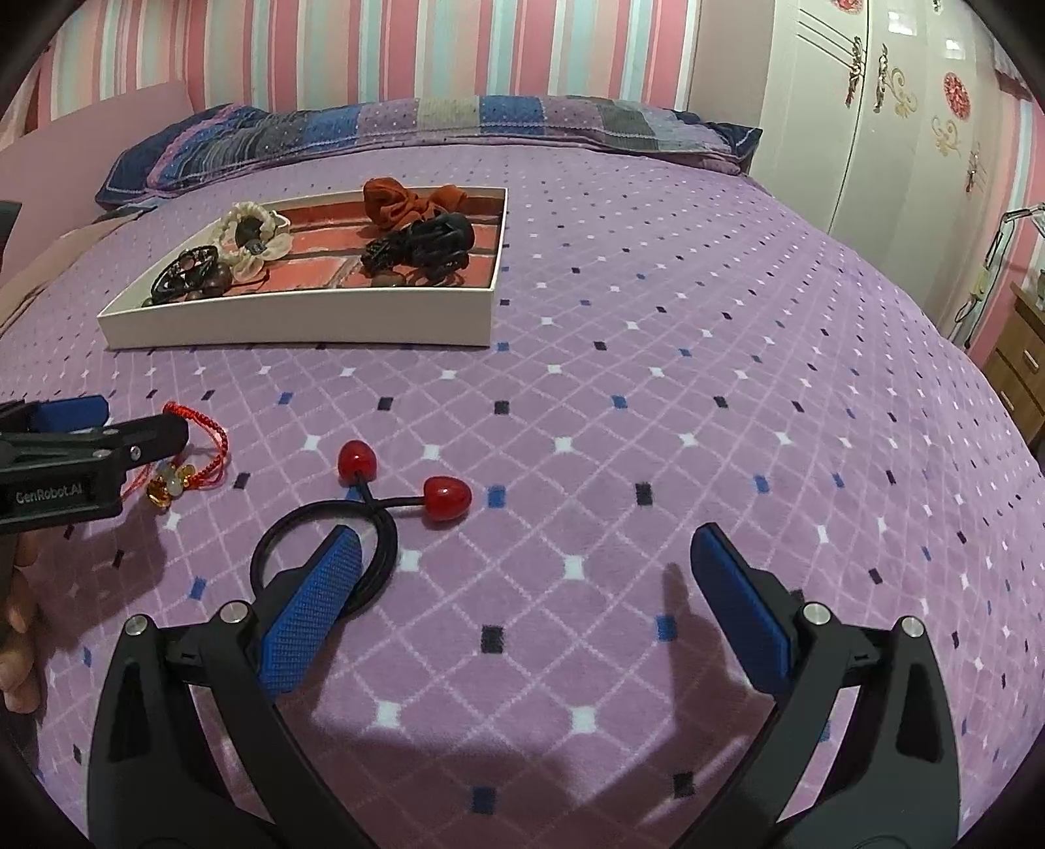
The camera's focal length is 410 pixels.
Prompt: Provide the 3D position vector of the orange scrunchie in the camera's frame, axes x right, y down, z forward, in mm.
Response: -111, -180, 305

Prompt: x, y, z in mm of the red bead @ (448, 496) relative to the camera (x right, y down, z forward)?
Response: -24, 26, 128

